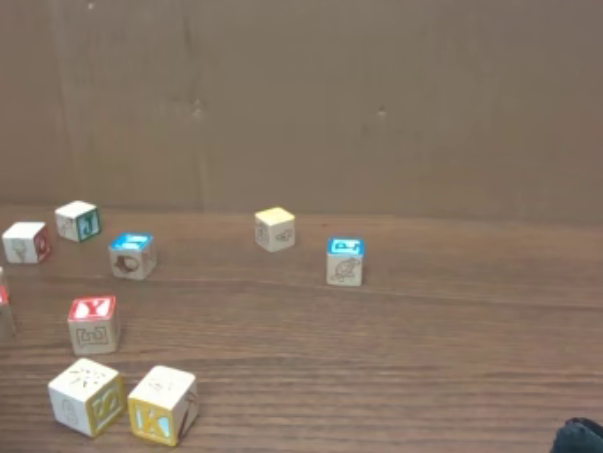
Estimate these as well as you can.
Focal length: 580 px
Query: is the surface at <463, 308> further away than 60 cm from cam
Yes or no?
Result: No.
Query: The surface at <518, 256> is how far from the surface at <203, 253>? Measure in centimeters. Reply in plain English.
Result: I get 29.7 cm.
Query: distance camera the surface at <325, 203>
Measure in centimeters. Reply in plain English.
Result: The camera is 63.6 cm from the surface at <325, 203>.
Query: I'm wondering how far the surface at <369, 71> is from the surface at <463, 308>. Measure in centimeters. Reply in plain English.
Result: It's about 25.0 cm.
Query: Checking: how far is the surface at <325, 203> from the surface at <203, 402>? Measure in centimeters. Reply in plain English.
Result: About 31.8 cm.
